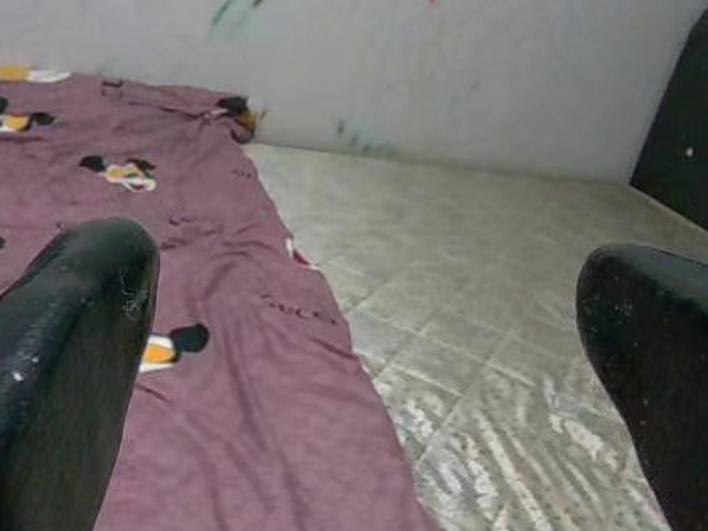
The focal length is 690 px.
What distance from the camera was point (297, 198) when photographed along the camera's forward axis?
4.058 feet

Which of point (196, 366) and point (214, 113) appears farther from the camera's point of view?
point (214, 113)

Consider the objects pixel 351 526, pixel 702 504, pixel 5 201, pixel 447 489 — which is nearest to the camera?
pixel 702 504

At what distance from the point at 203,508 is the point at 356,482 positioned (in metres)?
0.137

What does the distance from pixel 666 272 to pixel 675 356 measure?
11 mm

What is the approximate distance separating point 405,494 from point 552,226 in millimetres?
939

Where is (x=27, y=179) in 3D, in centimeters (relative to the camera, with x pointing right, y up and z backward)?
(-47.8, 12.6, -98.1)

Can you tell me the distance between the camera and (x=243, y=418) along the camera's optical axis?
26.23 inches

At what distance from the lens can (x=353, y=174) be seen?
4.700ft

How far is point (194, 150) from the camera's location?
48.89 inches

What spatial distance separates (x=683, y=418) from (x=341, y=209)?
1165mm

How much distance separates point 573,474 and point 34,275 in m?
0.754

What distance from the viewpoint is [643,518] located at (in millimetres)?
716

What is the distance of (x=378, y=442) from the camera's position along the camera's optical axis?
67.4 cm

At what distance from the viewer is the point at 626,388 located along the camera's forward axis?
9.2cm

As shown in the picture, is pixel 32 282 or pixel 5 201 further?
pixel 5 201

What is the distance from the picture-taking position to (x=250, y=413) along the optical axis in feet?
2.213

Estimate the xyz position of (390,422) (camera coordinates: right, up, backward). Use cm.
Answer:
(3.6, -15.9, -71.4)

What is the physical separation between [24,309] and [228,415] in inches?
24.36

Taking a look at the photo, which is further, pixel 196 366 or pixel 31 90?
pixel 31 90

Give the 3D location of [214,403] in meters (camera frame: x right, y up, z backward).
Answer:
(-0.137, -0.135, -0.679)

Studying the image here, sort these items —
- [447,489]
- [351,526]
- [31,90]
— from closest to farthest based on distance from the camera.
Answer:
[351,526]
[447,489]
[31,90]

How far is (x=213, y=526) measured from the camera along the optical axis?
551 mm
